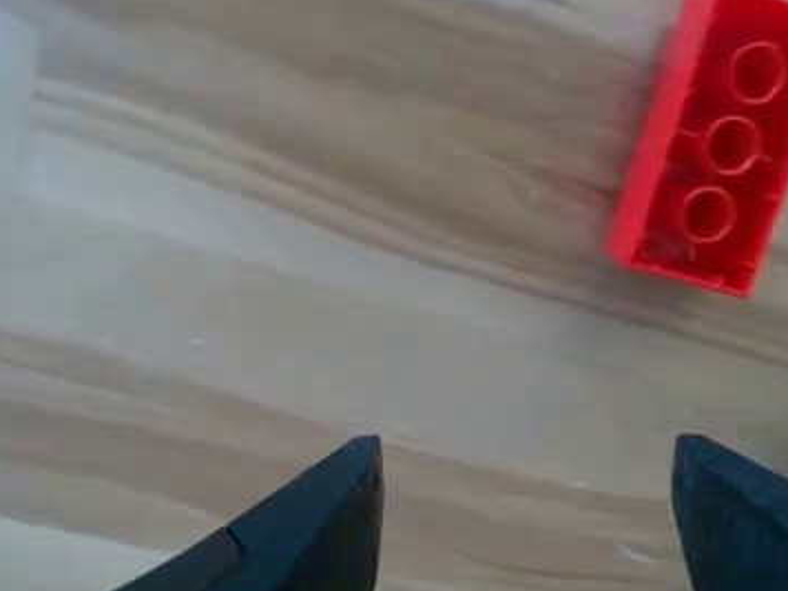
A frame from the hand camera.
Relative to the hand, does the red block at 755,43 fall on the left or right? Right.
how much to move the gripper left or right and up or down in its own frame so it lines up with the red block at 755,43 2.0 inches right; 2.5 inches up.
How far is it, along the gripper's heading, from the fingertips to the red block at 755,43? ~2.9 inches.
